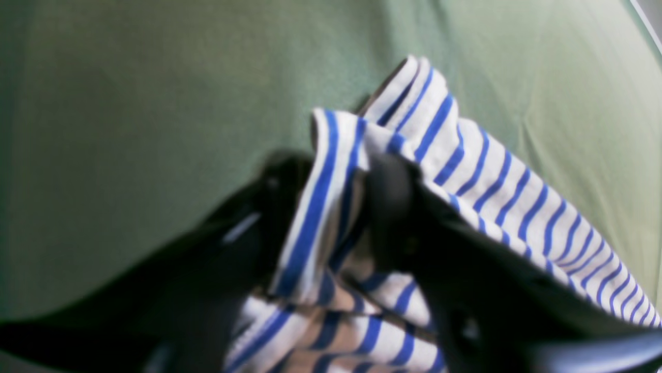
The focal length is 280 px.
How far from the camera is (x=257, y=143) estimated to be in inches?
5.17

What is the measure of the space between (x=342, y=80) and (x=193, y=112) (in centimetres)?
7.9

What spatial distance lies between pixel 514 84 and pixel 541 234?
0.123m

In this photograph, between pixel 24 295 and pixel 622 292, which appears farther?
pixel 622 292

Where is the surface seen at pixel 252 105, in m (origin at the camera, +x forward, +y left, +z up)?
(0.134, 0.040, 0.040)

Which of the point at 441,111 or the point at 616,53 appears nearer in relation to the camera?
the point at 441,111

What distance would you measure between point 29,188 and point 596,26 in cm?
48.7

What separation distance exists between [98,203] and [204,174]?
0.038 m

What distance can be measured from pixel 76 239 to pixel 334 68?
0.452 feet

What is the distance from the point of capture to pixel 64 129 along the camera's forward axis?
0.104 m

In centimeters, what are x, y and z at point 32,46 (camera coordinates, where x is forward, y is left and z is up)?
(10.4, 11.6, 5.4)

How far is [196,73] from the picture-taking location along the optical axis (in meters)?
0.127

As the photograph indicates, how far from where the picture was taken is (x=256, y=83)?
138 millimetres

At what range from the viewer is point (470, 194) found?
0.499 feet

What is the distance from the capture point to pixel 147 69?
11.9 centimetres

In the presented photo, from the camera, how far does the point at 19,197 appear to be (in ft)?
0.311

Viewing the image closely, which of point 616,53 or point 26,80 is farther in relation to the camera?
point 616,53

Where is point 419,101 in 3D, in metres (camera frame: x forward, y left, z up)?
(0.140, -0.041, 0.044)

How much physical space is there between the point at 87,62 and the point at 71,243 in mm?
72

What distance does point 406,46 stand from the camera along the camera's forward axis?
0.601ft

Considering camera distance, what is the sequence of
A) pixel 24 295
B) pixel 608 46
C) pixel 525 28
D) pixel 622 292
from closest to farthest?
pixel 24 295 → pixel 622 292 → pixel 525 28 → pixel 608 46

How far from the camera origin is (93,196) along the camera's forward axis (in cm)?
10.3

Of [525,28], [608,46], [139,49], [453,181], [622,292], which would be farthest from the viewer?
[608,46]
